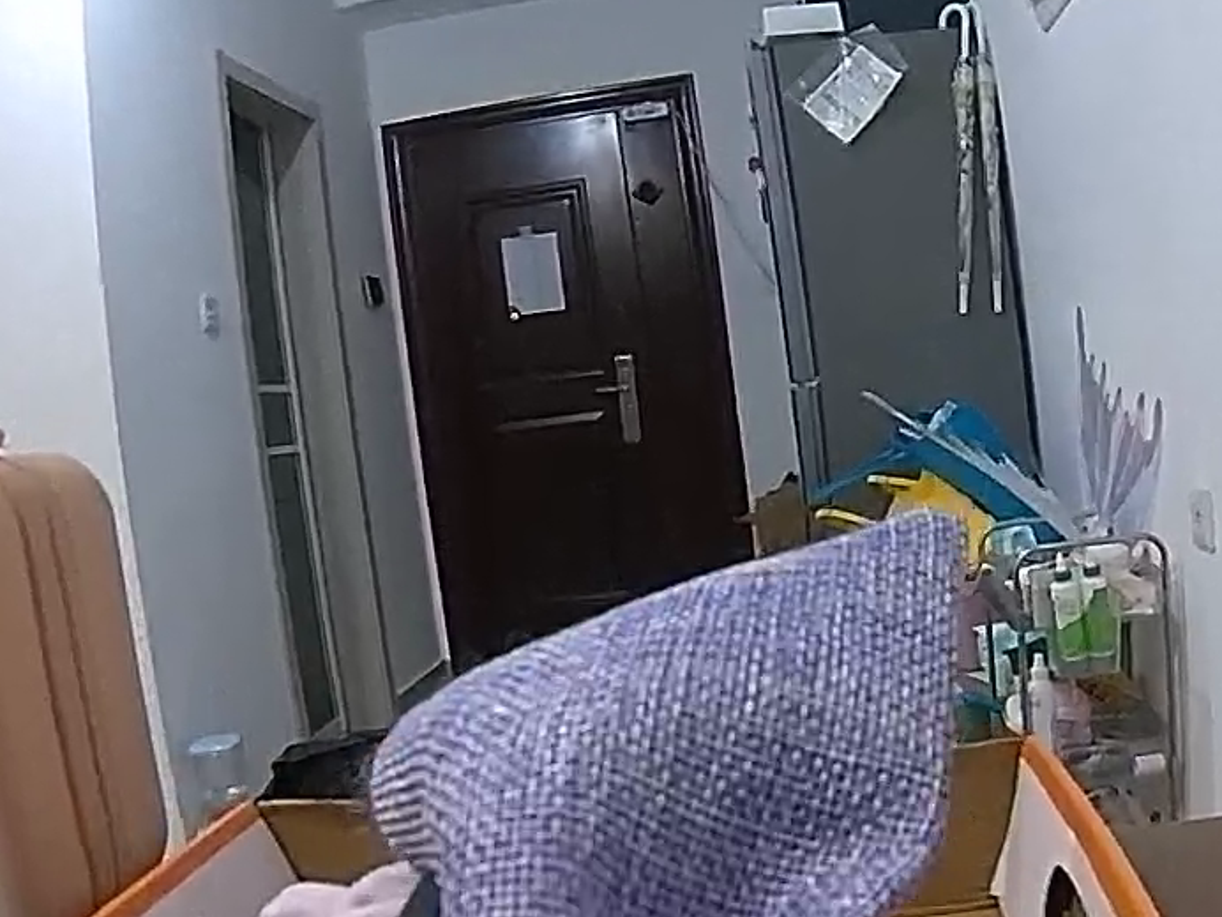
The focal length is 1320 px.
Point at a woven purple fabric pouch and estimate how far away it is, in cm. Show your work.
Location: (680, 799)
Edges: (440, 888), (908, 888)
Apparent span = 908 - 440 = 468 px
Physical span ≈ 4.4 cm
Distance from the camera = focal length * physical span / apparent span = 1320 * 4.4 / 468 = 12.4 cm
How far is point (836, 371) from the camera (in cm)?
292.2
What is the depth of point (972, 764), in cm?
49.4
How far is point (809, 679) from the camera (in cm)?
13.4
